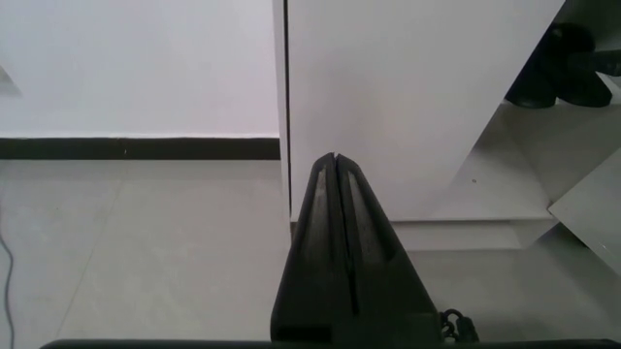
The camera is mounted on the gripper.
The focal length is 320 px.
Pixel column 527, row 199 has a depth from the camera of 62.3 cm.
Of pixel column 569, row 139 and pixel column 218, row 184, the lower depth value goes to pixel column 569, row 139.
Between pixel column 590, row 327 and pixel column 418, row 254, the distance is 35.5 cm.
The estimated depth of pixel column 88, row 112 from the camera is 70.0 cm.
The actual distance between pixel column 88, row 112 and pixel column 569, row 139 is close to 98.4 cm.
The estimated depth of pixel column 590, row 327 from the camera is 62.6 cm.
